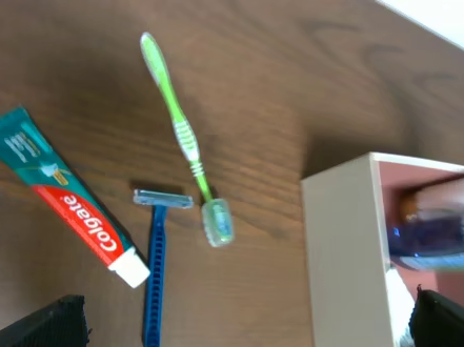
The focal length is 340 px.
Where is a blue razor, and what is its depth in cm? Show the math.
Position in the image: (161, 200)
Endpoints: (144, 346), (164, 193)
Apparent size = sqrt((164 - 144)^2 + (346 - 193)^2) = 154 px
Real size: about 10.8 cm
Distance = focal length * real size / apparent size = 340 * 10.8 / 154 = 23.8 cm
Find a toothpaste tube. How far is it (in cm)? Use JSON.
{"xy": [12, 137], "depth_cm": 22.2}
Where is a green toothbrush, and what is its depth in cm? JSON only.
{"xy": [217, 221], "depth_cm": 26.6}
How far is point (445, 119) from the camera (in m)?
0.493
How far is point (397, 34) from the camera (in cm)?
48.4
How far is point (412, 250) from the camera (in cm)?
33.8
